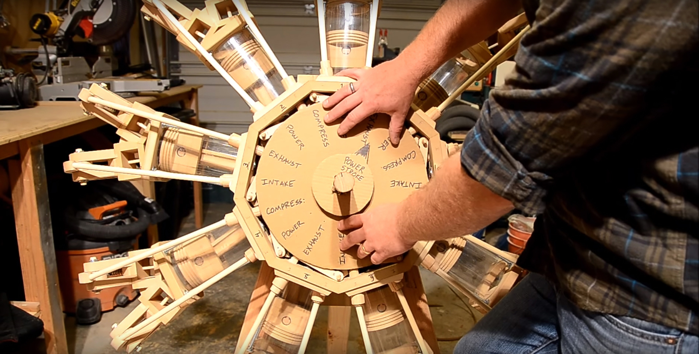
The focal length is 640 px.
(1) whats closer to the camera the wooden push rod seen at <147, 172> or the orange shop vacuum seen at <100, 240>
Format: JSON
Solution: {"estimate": "wooden push rod"}
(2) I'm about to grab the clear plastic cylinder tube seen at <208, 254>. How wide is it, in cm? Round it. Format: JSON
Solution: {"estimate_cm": 9}
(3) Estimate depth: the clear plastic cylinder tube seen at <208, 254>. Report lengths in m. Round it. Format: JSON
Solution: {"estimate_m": 1.35}
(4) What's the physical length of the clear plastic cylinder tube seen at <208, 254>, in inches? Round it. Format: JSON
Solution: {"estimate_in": 6}
